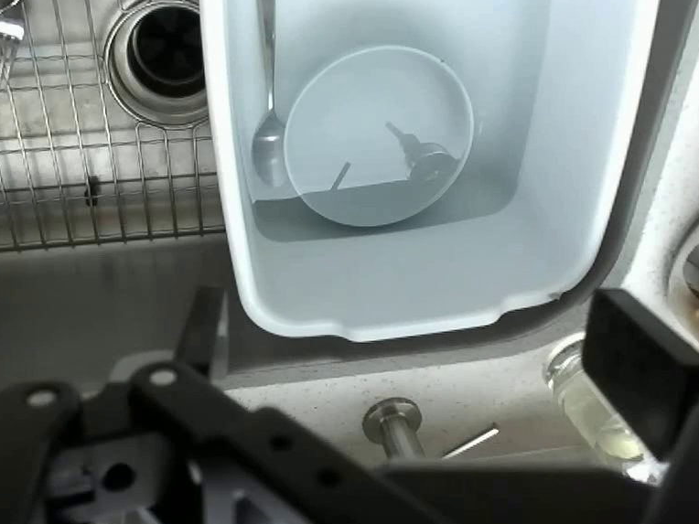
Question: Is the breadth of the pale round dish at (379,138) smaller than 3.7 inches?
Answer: no

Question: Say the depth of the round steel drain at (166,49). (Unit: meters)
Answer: 0.631 meters

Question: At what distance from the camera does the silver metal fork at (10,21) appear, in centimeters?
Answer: 57.7 centimeters

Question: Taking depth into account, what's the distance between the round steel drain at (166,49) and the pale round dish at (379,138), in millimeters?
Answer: 218 millimeters

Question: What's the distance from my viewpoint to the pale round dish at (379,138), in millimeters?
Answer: 592 millimeters

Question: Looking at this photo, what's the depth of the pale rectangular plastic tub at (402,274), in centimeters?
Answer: 55.1 centimeters

